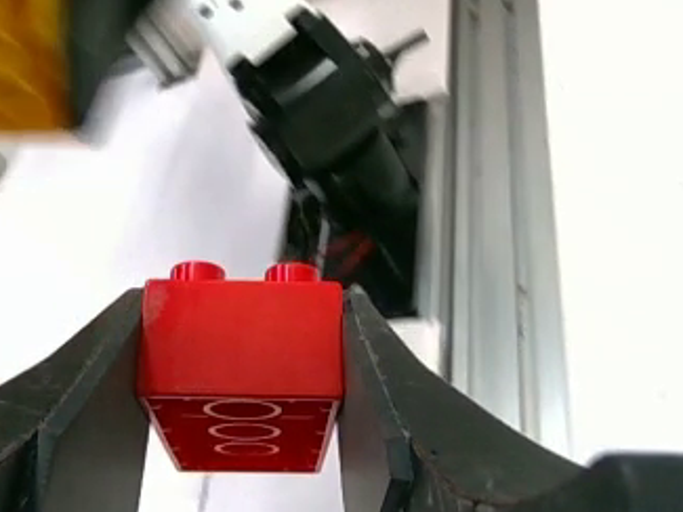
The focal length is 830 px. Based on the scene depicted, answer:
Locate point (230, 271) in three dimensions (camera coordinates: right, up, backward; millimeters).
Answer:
(-83, -11, -612)

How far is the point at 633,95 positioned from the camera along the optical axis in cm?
54.3

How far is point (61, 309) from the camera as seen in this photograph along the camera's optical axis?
2.230 feet

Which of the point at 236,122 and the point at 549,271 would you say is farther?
the point at 236,122

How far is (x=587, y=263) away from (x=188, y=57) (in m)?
0.495

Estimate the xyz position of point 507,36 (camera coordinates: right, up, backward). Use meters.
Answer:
(0.131, 0.175, -0.656)

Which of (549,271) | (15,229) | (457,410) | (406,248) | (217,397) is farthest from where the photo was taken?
(15,229)

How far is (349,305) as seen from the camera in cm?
13.3

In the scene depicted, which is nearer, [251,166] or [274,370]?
[274,370]

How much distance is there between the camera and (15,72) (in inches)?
6.41

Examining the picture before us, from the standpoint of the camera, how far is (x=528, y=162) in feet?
1.812

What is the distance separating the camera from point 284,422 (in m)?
0.138

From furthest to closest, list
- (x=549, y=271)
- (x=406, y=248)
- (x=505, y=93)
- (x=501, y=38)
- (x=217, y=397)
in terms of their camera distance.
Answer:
(x=501, y=38)
(x=505, y=93)
(x=406, y=248)
(x=549, y=271)
(x=217, y=397)

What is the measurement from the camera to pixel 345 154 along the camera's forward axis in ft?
1.674

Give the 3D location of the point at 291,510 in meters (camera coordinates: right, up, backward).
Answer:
(-0.028, -0.140, -0.461)

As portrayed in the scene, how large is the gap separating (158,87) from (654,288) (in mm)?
570

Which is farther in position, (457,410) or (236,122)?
(236,122)

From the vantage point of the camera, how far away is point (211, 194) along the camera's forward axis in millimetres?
684

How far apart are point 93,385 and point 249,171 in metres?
0.592

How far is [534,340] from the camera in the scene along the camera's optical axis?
46.6 cm

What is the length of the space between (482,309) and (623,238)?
8.9 centimetres

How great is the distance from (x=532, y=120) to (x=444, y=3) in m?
0.175

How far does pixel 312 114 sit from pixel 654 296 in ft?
0.686
